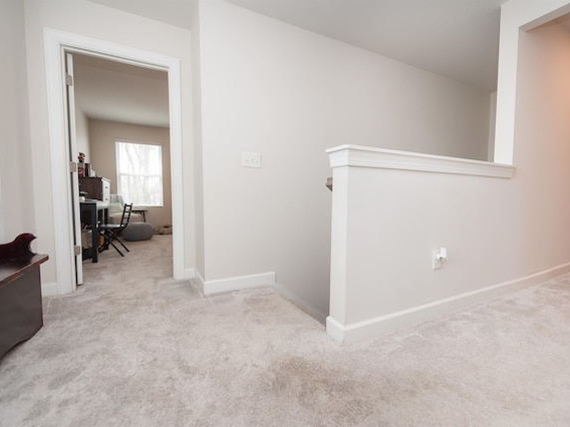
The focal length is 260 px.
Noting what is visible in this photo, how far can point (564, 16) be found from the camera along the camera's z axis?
2.30m

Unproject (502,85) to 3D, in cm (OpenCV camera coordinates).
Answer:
(177, -104, 217)

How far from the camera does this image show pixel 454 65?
3263mm

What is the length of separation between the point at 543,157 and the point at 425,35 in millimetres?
1560

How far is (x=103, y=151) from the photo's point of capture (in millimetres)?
6001

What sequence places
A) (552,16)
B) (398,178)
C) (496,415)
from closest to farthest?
1. (496,415)
2. (398,178)
3. (552,16)

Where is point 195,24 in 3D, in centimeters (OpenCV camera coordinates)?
(-73, -154, 210)

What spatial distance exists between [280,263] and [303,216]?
1.61 ft

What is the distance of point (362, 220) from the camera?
136cm

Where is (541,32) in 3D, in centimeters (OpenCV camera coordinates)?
(214, -151, 223)

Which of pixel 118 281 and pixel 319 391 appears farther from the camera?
pixel 118 281

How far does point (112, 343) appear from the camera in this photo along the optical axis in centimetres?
134

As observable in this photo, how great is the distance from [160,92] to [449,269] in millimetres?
4739

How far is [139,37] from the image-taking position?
2.17 meters

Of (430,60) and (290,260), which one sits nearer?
(290,260)

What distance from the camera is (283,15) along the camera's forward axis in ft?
7.21

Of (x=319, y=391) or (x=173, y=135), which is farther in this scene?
(x=173, y=135)

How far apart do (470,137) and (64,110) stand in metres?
4.93

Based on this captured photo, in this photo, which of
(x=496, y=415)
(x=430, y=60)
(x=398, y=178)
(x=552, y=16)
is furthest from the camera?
(x=430, y=60)

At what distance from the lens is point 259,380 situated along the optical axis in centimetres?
108

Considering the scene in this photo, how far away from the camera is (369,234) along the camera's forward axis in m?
1.39

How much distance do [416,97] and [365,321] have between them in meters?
3.08

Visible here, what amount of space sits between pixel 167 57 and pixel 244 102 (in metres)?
0.85
